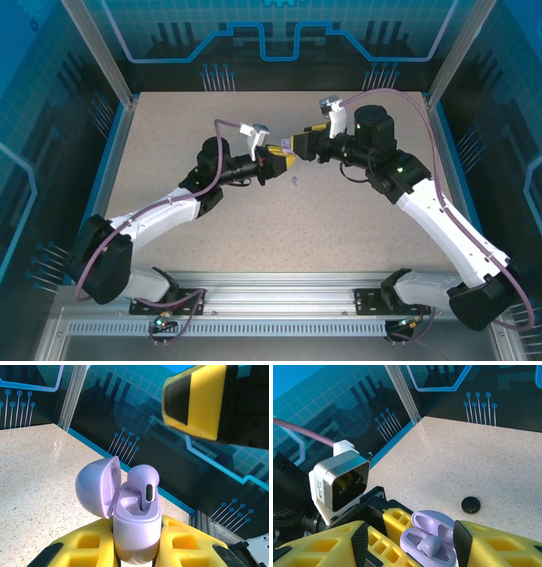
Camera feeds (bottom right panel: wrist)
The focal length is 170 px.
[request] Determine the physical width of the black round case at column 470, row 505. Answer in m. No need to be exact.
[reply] 0.05 m.
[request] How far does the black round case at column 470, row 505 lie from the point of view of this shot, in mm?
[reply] 435 mm.
